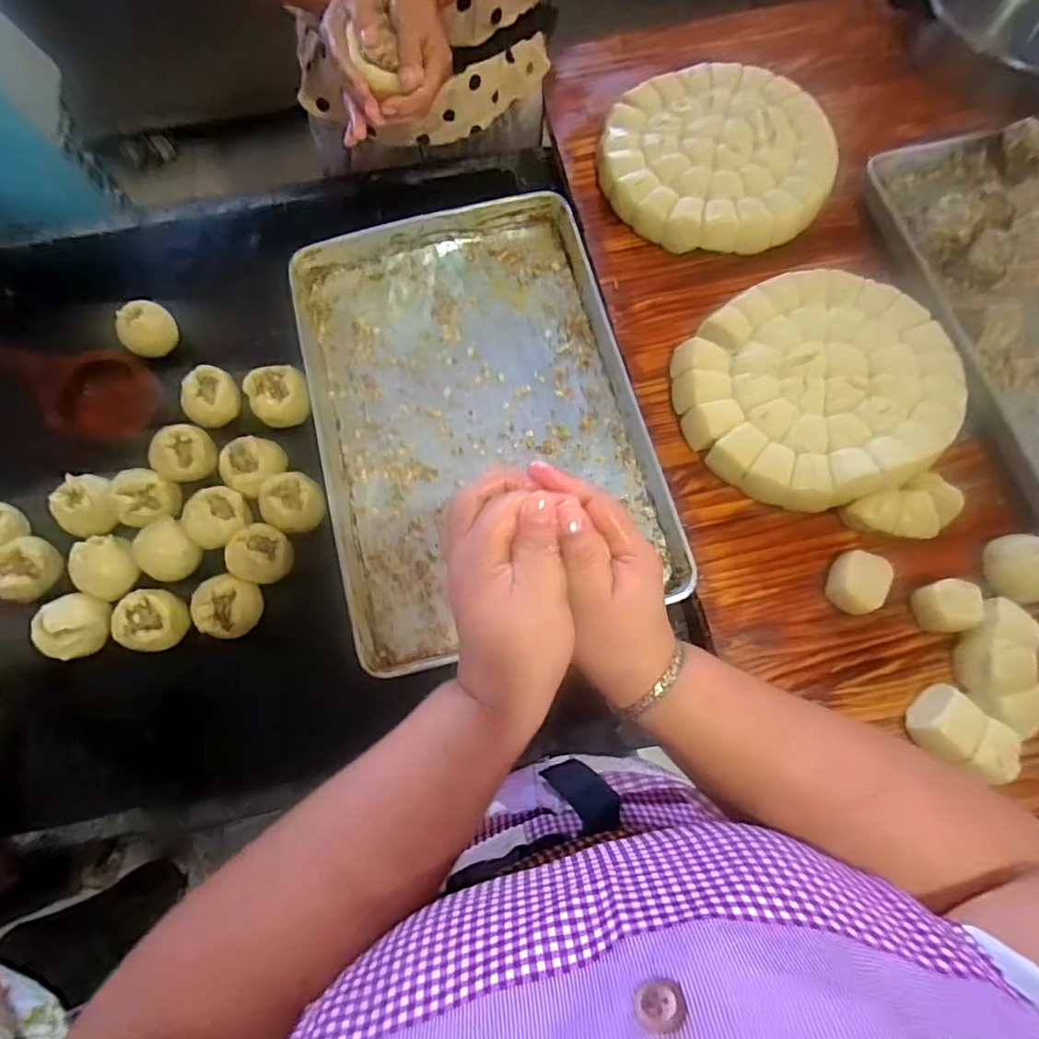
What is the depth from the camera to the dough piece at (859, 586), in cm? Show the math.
Edges: (825, 582), (893, 582)
Physical size across the view ~ 7.8 cm
Size in pixels = 893 - 825 = 68 px
Focal length ~ 560 px
Depth = focal length * physical size / size in pixels = 560 * 7.8 / 68 = 64.2 cm
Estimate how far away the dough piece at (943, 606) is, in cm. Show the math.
Edges: (911, 606), (985, 606)
Physical size across the view ~ 8.2 cm
Size in pixels = 985 - 911 = 74 px
Depth = focal length * physical size / size in pixels = 560 * 8.2 / 74 = 62.1 cm
